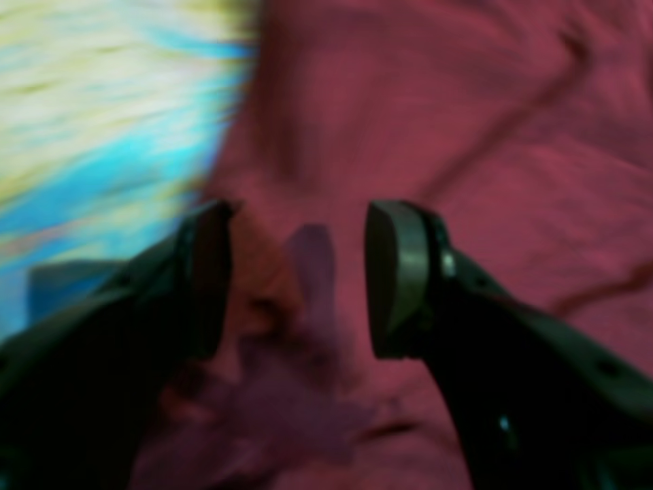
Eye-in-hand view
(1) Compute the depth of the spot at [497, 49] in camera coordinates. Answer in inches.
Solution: It's roughly 6.9 in from the lens.
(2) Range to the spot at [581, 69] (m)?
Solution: About 0.181 m from the camera.
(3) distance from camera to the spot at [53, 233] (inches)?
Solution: Somewhere near 5.2 in.
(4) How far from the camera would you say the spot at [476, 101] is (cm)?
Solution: 16.7 cm from the camera.
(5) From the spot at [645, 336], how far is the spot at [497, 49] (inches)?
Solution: I'd say 6.2 in.
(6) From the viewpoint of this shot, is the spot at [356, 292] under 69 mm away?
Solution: no
